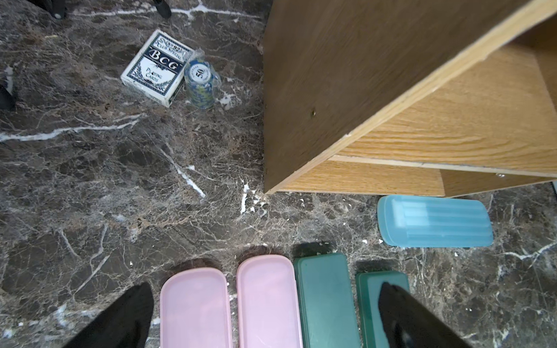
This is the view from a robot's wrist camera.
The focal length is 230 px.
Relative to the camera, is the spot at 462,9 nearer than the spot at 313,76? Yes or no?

Yes.

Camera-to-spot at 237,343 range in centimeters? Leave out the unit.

27.8

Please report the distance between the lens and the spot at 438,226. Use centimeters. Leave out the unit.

37.8

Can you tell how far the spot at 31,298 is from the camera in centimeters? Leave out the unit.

23.1

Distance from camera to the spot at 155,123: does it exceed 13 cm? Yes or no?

Yes.

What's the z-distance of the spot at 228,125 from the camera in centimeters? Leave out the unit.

34.2

